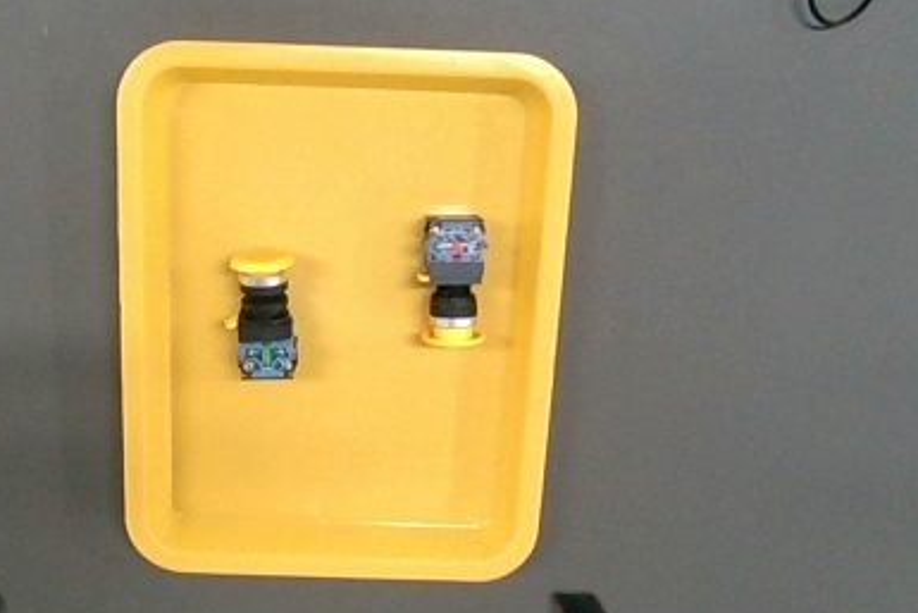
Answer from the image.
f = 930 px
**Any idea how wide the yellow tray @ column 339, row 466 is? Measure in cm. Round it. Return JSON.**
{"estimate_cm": 27}

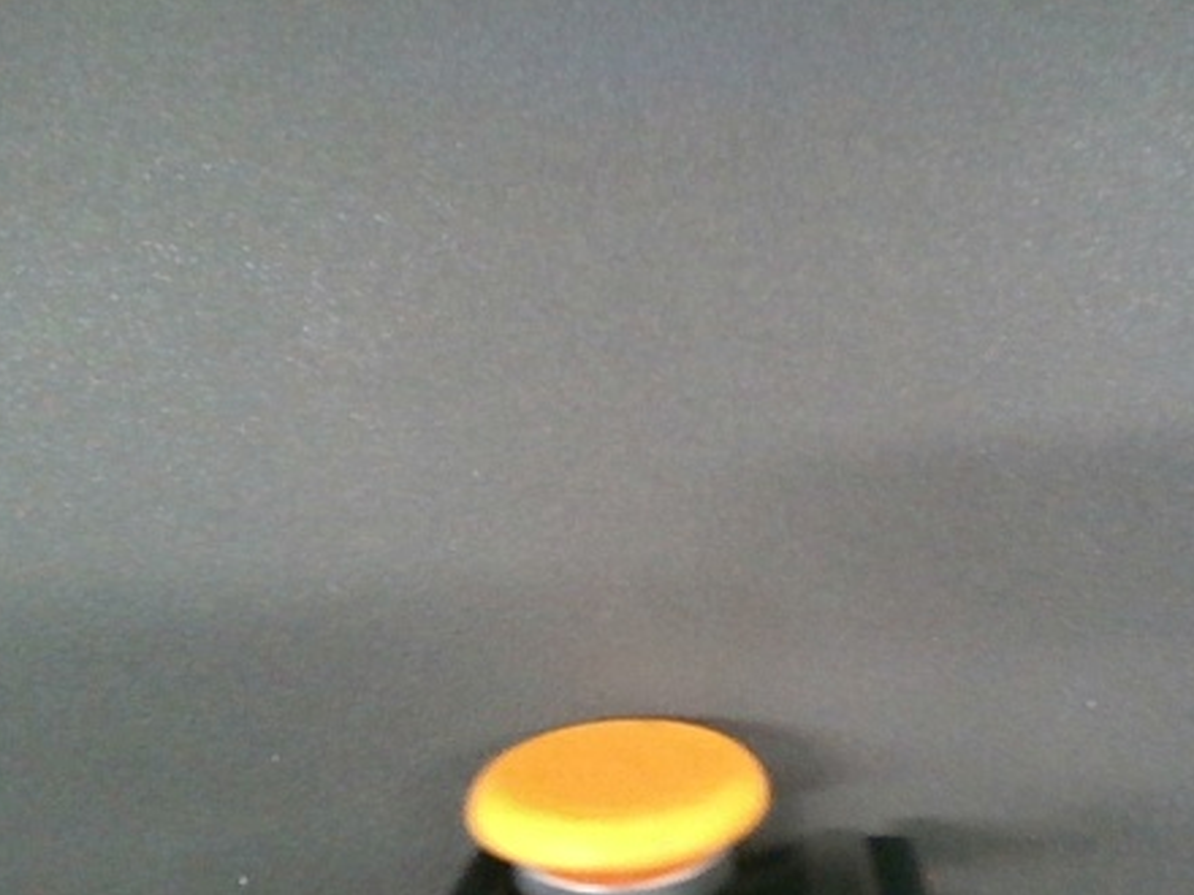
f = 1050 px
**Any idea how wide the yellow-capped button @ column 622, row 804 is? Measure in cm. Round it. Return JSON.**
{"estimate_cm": 4}

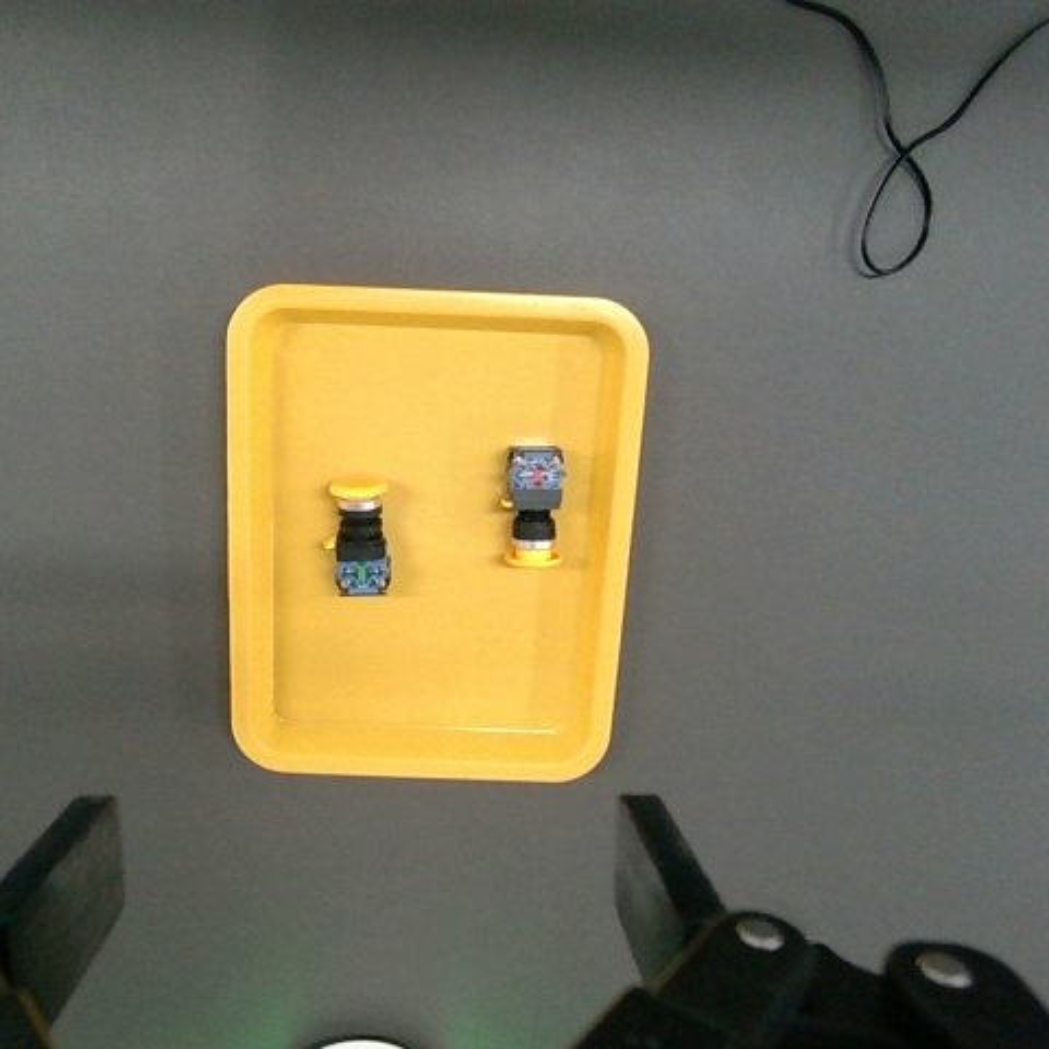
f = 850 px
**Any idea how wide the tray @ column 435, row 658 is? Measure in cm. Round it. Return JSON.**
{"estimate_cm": 27}

